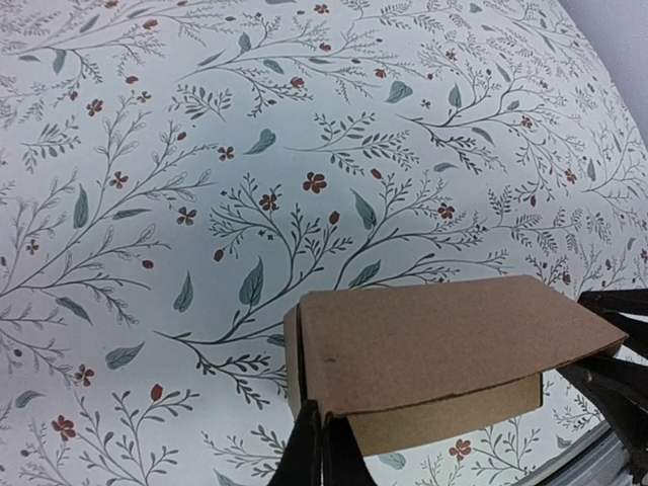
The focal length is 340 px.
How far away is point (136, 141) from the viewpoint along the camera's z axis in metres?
0.231

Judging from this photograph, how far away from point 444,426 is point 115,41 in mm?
385

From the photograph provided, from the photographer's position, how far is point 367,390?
0.252 feet

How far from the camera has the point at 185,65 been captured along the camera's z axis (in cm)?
25.6

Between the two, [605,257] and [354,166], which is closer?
[354,166]

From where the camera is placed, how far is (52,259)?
19.8 cm

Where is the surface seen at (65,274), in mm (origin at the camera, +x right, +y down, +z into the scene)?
(-181, 26, 197)

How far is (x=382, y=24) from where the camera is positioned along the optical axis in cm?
30.6

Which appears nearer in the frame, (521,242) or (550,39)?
(521,242)

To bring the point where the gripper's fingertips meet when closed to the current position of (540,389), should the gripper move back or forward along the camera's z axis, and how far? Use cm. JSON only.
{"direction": "forward", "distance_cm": 3.0}

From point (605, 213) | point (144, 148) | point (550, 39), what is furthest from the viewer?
point (550, 39)

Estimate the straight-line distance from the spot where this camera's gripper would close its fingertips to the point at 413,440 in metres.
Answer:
0.050

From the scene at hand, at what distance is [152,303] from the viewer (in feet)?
0.672

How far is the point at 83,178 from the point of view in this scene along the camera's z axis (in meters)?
0.216

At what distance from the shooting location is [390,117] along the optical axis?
10.73 inches

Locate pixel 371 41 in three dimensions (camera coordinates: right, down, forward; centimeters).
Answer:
(4.9, -19.2, 29.6)

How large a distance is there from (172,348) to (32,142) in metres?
0.215

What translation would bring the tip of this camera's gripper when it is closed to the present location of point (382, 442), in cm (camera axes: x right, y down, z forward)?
(2.3, 2.5, 2.1)

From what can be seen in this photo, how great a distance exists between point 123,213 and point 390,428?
0.214 meters

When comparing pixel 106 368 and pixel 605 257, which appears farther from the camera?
pixel 605 257

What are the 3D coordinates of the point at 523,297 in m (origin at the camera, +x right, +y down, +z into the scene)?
(0.081, 0.024, 0.120)

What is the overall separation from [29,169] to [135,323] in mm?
163

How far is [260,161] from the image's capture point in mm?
243

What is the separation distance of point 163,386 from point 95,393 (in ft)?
0.170

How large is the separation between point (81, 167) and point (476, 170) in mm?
324

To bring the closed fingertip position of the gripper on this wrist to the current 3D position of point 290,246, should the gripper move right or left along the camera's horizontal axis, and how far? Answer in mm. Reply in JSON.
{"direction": "left", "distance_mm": 21}

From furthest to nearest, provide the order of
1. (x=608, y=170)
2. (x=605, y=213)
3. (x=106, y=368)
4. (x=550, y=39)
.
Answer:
(x=550, y=39) > (x=608, y=170) > (x=605, y=213) > (x=106, y=368)
